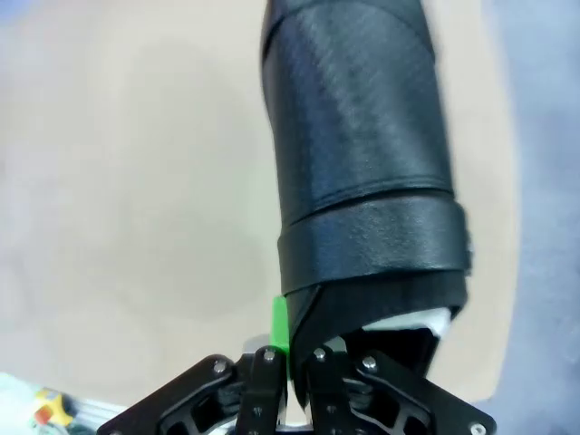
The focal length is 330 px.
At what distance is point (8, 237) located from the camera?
34.7 cm

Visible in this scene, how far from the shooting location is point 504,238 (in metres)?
0.29

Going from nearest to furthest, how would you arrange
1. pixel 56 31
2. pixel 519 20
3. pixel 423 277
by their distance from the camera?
pixel 423 277 < pixel 519 20 < pixel 56 31

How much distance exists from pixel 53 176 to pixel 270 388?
0.38 m

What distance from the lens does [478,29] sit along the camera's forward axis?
25.0 cm

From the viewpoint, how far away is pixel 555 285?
29.2 centimetres

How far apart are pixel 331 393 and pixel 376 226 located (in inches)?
2.00

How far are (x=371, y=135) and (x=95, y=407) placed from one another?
787mm

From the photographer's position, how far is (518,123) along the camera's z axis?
26.5 cm

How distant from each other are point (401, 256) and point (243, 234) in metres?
0.23

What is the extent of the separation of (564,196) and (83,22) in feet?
1.92

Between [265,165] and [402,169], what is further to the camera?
[265,165]

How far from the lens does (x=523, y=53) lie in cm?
24.8

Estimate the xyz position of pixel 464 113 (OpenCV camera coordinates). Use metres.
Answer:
(0.166, -0.105, 0.270)

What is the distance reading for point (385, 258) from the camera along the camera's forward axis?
9.3 centimetres

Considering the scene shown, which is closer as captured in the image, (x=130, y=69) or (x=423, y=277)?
(x=423, y=277)

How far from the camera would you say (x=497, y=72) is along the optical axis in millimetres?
257

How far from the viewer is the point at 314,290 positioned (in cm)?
10.1

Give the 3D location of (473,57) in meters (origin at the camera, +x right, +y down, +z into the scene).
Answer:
(0.180, -0.163, 0.258)

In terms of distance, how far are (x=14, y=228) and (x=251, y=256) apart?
1.139 feet

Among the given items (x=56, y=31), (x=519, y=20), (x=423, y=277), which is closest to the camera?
(x=423, y=277)

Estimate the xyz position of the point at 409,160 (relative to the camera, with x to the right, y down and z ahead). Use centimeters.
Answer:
(3.7, -1.9, 9.6)

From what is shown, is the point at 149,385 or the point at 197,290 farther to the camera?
the point at 149,385
